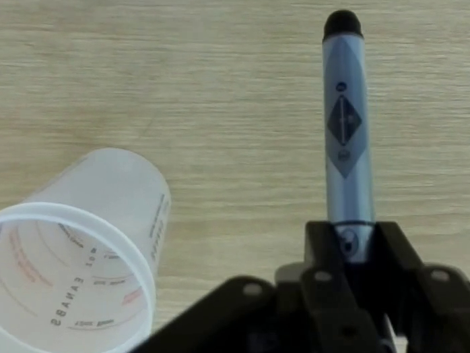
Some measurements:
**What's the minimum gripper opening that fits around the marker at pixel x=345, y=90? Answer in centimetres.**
It measures about 1.4 cm.

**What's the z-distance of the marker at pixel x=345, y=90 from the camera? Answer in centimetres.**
About 16.8 cm from the camera.

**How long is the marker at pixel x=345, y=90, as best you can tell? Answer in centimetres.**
9.0 cm end to end.

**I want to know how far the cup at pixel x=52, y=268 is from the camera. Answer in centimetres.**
It's roughly 27.2 cm from the lens.

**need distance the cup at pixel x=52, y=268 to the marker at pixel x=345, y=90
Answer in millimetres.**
Around 192 mm.

